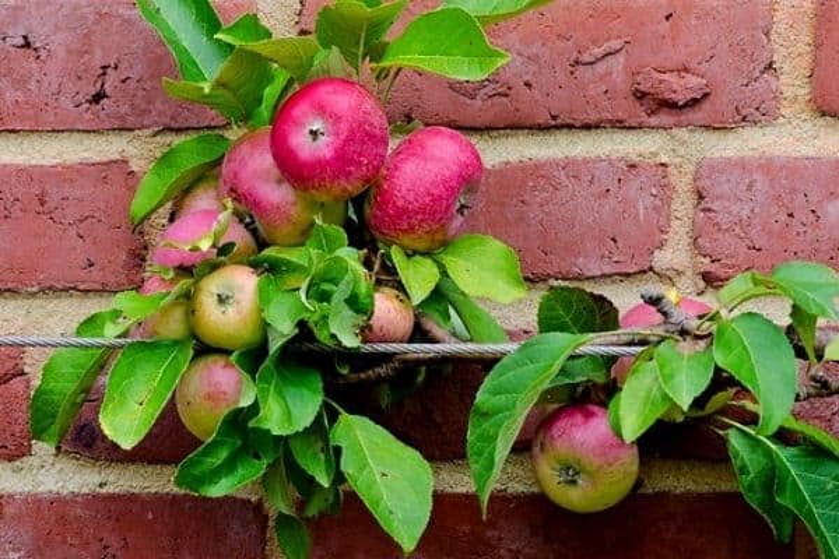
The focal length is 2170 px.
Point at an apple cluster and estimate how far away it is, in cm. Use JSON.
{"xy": [287, 213], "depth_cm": 115.1}
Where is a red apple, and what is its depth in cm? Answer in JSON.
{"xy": [330, 139], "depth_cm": 112.8}
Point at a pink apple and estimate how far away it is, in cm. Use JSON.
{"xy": [424, 189], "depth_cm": 114.0}
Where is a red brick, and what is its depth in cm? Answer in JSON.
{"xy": [576, 215], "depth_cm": 126.1}
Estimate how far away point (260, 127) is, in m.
1.188
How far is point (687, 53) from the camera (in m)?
1.265
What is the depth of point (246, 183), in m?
1.158
